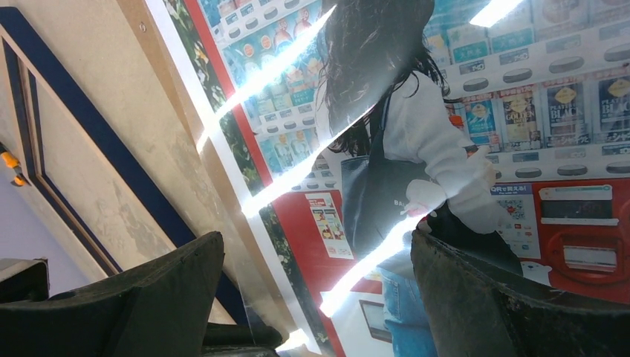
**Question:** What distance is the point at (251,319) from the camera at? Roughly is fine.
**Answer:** approx. 0.30 meters

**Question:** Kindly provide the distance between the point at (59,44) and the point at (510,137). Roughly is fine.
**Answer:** approx. 0.34 meters

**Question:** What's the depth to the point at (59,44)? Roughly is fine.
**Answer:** approx. 0.27 meters

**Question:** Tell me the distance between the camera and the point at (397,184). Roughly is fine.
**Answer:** approx. 0.14 meters

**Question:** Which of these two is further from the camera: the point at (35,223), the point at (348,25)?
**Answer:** the point at (35,223)

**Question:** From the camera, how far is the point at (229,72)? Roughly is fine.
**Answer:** approx. 0.17 meters

